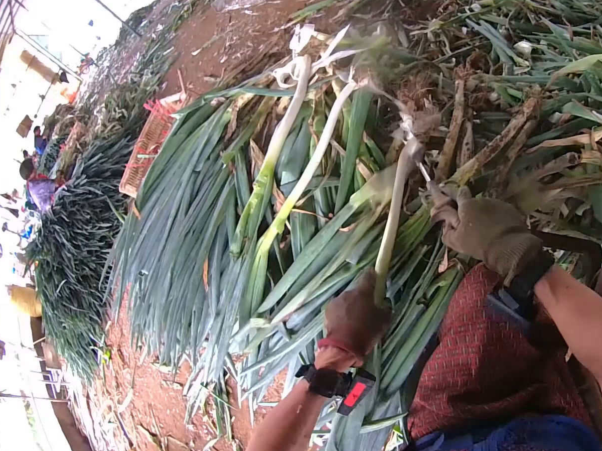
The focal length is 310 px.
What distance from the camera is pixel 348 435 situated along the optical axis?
0.384 metres

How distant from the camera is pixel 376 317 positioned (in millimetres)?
391

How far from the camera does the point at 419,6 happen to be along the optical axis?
1116mm

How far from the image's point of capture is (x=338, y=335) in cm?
38.3

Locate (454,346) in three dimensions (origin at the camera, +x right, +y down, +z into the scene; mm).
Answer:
(198, 169, 355)

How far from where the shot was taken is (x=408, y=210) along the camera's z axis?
50.9 centimetres

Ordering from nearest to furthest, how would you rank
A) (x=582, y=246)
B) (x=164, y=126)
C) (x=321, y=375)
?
(x=321, y=375), (x=582, y=246), (x=164, y=126)

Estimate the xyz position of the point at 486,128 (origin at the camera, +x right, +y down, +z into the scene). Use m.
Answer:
(0.410, -0.223, 0.575)

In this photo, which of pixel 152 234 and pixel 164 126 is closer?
pixel 152 234

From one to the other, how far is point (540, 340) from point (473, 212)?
217mm

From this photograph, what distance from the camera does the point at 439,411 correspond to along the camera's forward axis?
0.330 m

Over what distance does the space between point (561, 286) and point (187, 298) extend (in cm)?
77.5

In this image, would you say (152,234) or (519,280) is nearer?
(519,280)

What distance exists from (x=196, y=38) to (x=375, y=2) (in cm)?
181.6

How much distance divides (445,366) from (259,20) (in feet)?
7.548

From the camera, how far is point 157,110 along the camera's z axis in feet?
4.783

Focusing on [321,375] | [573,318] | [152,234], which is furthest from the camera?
[152,234]

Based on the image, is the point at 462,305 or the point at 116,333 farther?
the point at 116,333

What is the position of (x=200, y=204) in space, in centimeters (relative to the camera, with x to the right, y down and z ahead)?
(-24.1, -4.7, 70.0)

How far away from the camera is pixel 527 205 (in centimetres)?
51.7

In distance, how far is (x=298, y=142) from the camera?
2.094 feet

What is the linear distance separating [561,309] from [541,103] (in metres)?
0.451

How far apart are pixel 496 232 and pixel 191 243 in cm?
60.8
